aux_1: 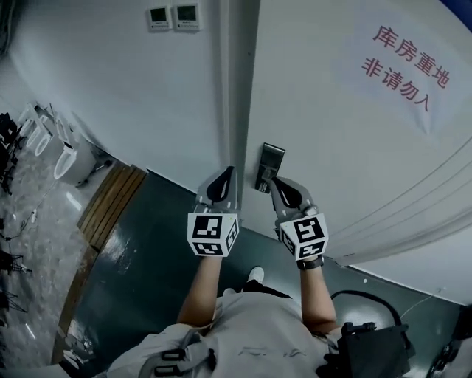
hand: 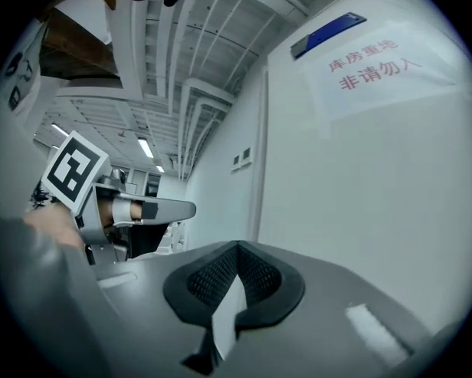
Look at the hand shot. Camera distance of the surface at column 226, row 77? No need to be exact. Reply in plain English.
It's 87 cm away.
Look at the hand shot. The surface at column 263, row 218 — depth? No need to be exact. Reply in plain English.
I'd estimate 27 cm.
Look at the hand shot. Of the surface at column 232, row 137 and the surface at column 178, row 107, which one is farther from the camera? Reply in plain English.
The surface at column 178, row 107 is the farther one.
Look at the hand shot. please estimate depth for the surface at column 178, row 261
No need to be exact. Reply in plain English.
The camera is 6 cm from the surface at column 178, row 261.
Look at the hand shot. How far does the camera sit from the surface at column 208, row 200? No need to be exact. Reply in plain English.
Roughly 109 cm.
